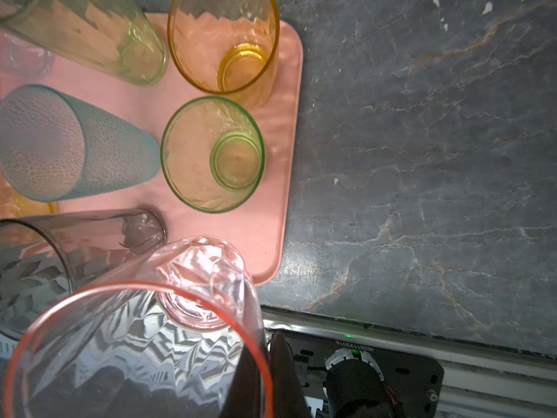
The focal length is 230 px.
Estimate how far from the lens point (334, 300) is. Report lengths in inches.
11.2
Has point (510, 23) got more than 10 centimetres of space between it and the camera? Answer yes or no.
yes
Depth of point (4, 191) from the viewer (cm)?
24.7
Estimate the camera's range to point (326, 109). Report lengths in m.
0.258
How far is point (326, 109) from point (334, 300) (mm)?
206
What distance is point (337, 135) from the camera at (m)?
0.260
